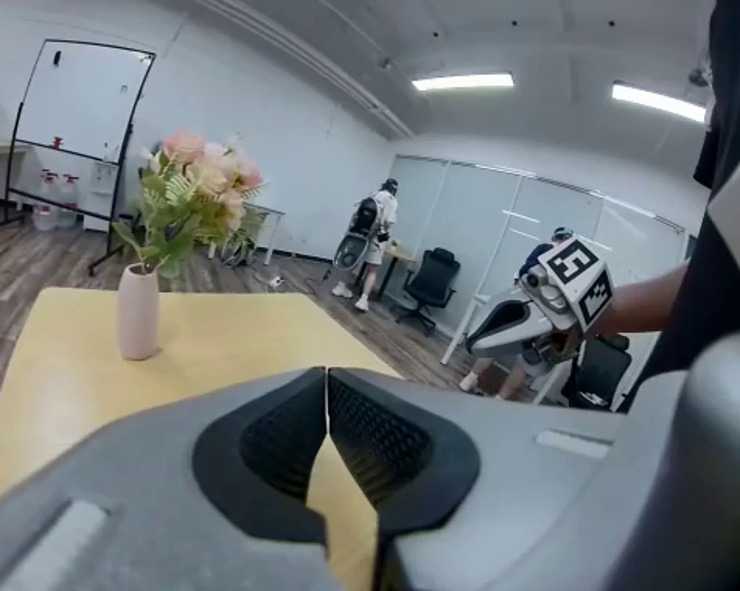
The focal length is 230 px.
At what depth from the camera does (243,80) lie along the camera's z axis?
1.945m

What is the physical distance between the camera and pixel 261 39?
70.01 inches

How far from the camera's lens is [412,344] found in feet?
8.605

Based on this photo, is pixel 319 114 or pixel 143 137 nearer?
pixel 143 137

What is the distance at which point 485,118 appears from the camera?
301.7cm

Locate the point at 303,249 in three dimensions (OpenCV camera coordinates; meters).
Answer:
(-1.130, -0.780, 3.854)

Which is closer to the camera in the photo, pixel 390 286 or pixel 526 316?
pixel 526 316

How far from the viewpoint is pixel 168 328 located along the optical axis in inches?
12.17

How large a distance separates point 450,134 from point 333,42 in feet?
7.867

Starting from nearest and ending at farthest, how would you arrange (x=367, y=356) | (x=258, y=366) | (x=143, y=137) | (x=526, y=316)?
(x=526, y=316) → (x=258, y=366) → (x=367, y=356) → (x=143, y=137)

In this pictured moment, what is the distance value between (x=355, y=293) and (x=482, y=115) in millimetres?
3524

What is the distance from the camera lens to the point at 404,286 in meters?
3.216

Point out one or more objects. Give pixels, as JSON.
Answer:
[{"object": "whiteboard", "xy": [86, 123]}]

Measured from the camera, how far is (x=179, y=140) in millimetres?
141

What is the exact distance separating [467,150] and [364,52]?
219.0cm

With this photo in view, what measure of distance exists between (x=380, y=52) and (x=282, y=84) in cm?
145.6

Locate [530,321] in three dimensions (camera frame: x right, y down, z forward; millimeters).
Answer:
(200, 37, 276)

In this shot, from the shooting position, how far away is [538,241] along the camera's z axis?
274.9cm
